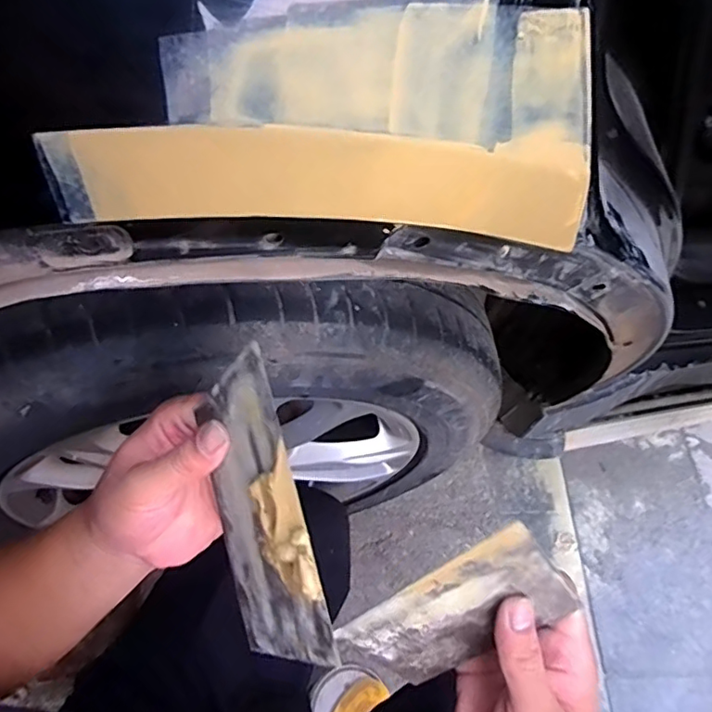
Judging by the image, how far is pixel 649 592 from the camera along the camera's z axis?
108.1cm

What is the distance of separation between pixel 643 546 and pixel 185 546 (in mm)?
1058

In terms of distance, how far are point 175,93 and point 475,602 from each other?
0.289m

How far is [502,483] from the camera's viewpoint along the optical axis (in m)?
1.166

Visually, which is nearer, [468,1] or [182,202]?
[468,1]

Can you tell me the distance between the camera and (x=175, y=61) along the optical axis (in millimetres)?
192

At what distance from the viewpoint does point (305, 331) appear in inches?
16.60

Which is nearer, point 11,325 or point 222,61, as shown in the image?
point 222,61

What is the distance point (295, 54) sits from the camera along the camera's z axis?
0.654 ft

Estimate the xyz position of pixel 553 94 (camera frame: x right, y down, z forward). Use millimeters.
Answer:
(82, -109, 238)

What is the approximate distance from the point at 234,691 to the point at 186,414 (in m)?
0.354

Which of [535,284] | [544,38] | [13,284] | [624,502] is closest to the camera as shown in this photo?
[544,38]

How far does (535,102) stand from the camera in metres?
0.237

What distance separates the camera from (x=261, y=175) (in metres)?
0.230

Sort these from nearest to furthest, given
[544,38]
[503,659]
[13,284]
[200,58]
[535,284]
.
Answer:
[200,58]
[544,38]
[13,284]
[503,659]
[535,284]

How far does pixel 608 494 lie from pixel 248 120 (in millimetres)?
1172

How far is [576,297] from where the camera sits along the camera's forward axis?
0.404m

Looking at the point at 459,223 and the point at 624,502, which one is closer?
the point at 459,223

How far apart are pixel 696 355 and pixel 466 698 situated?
0.642 metres

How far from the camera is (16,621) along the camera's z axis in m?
0.365

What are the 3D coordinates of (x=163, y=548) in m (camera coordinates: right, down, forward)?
(-0.115, 0.115, 0.342)

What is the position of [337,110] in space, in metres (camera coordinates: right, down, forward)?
(-0.007, -0.092, 0.215)

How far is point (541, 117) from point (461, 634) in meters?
0.282
